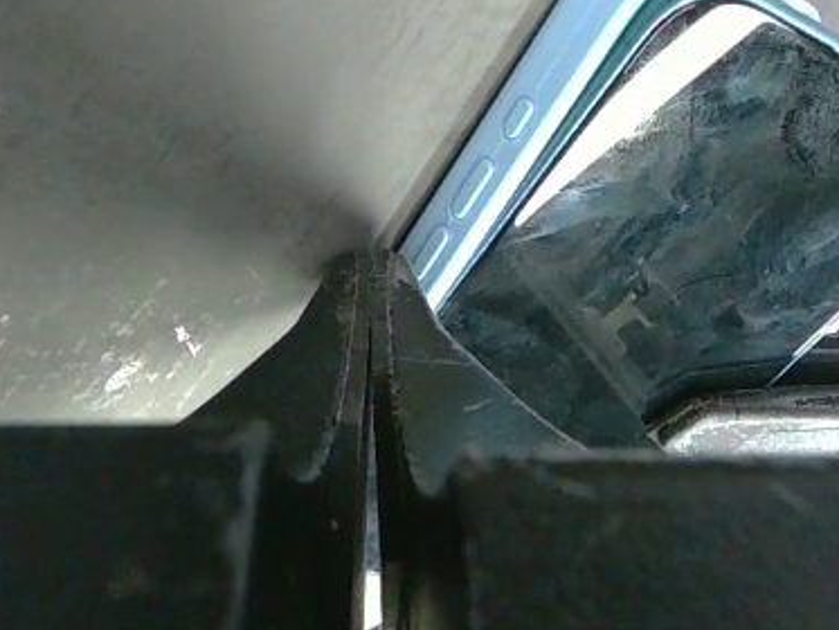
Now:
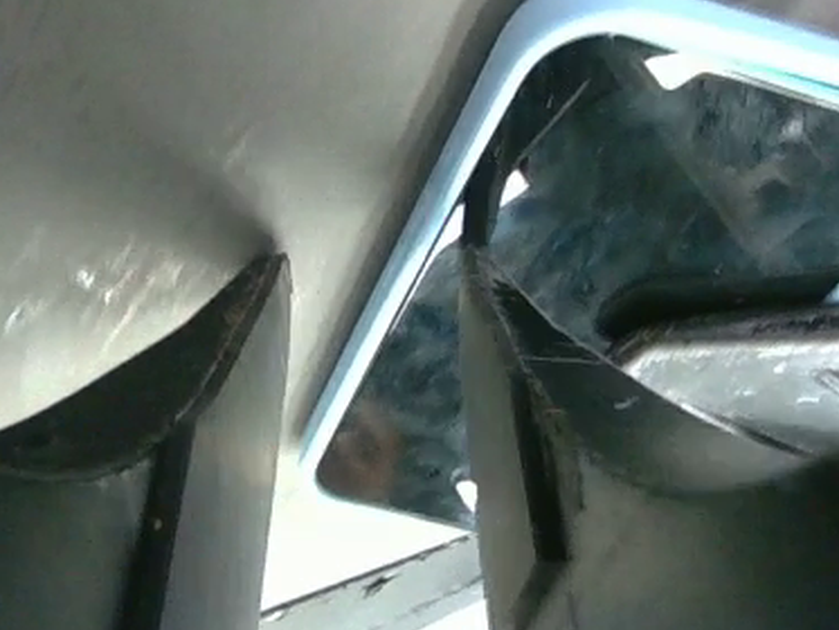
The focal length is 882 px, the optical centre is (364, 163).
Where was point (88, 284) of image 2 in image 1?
[182, 340]
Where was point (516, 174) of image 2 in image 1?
moved
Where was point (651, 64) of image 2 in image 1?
moved
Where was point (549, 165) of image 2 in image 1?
moved
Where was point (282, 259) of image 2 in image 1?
moved
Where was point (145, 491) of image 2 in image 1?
on the gripper
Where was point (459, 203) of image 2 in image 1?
moved
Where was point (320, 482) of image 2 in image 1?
hidden
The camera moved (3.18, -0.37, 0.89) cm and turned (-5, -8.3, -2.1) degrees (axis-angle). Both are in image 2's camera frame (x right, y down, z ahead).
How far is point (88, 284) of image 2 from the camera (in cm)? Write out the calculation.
Match in image 1: (182, 340)
Lens distortion: small
With the camera's turn undone = (182, 340) rotated by (5, 8.3, 2.1) degrees = (309, 254)
Shift in x = 309 - 88 = 221 px
Pixels from centre = 309 - 364 = -55 px
Depth = (focal length * move right - pixels from centre * move ahead) / shift = (882 * 3.18 - (-55) * 0.89) / 221 = (2804.76 - (-48.95)) / 221 = 2853.71 / 221 = 12.9 cm
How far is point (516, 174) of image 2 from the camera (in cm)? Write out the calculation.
Match in image 1: it moved, so can't triangulate
Depth by eye ≈ 14.6 cm
